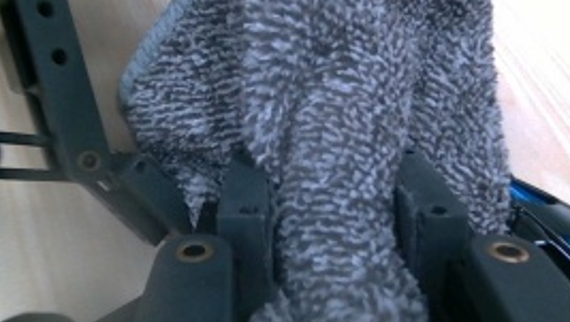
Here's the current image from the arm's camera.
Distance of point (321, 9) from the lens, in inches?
3.5
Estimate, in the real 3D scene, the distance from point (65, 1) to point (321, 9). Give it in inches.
2.3
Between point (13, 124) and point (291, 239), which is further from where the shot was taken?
point (13, 124)
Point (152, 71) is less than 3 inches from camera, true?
no
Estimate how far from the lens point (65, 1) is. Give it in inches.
4.0
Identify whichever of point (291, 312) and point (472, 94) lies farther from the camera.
point (472, 94)
